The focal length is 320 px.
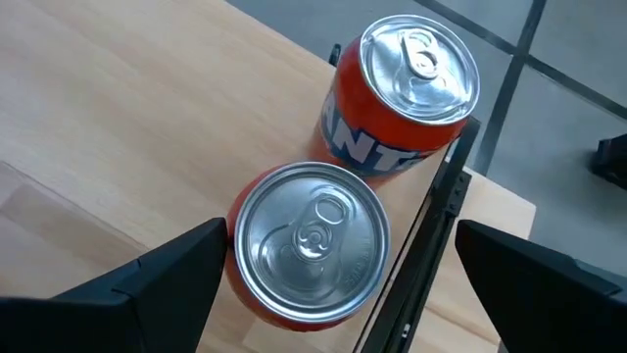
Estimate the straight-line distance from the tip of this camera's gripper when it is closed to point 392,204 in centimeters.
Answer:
13.7

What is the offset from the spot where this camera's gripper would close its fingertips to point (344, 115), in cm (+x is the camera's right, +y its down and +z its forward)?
(0.1, -4.7, 3.7)

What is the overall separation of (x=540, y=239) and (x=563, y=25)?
128.0 centimetres

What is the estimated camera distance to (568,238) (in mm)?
1440

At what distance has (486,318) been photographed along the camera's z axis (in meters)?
0.385

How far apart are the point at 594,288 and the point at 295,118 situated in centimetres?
21.4

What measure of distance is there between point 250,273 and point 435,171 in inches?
7.52

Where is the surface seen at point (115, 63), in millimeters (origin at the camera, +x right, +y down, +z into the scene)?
(-155, -85, 237)

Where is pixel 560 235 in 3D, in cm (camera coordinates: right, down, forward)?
(110.1, 27.1, 143.5)

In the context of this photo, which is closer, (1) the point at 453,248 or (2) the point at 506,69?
(1) the point at 453,248

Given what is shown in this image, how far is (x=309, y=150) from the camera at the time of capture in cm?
24.5

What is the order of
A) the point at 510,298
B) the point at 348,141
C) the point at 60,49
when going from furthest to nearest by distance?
1. the point at 60,49
2. the point at 348,141
3. the point at 510,298

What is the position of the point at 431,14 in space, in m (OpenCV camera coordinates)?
(0.575, -0.837, 1.625)

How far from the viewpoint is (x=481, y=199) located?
0.426 metres

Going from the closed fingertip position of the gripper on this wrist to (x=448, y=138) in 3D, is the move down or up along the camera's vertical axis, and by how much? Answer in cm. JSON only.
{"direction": "up", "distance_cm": 3.5}

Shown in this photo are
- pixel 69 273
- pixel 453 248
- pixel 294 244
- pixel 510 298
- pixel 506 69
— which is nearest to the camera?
pixel 510 298

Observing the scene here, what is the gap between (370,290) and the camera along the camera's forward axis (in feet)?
0.362

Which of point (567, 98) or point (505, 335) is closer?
point (505, 335)

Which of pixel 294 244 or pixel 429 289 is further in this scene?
pixel 429 289

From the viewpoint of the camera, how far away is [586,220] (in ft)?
4.872

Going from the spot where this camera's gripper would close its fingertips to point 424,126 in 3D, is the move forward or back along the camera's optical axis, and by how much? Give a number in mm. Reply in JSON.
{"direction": "forward", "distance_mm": 22}

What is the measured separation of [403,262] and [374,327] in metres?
0.047

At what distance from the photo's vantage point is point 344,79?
13.9 centimetres

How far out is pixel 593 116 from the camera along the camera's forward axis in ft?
5.468

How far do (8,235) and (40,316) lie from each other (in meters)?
0.400

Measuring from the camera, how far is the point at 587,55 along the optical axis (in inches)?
69.96

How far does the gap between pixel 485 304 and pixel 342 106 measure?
95 mm
